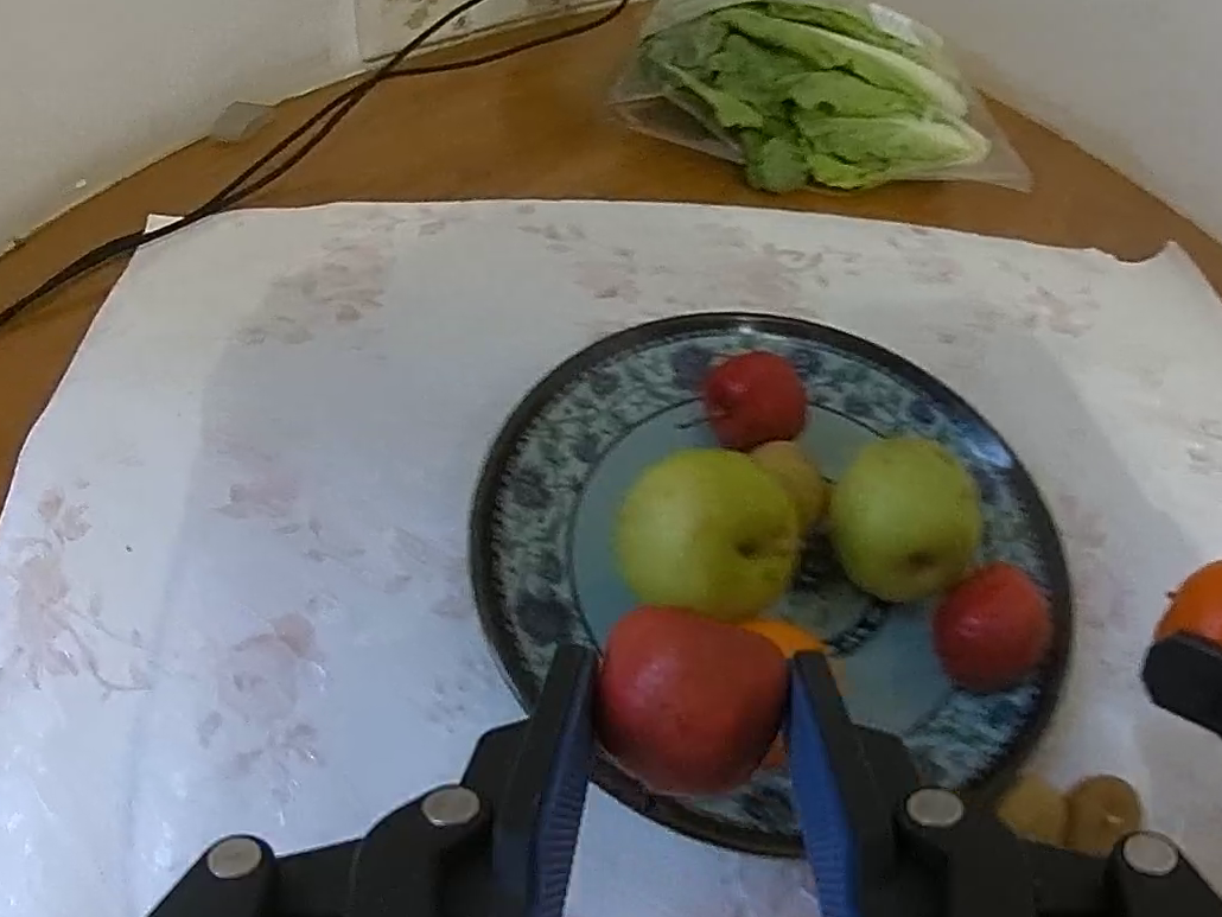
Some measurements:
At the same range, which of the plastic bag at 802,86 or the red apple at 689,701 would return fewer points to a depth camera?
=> The red apple.
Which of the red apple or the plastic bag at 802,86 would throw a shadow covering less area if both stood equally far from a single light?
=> The red apple.
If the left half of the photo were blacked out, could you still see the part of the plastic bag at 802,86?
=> Yes.
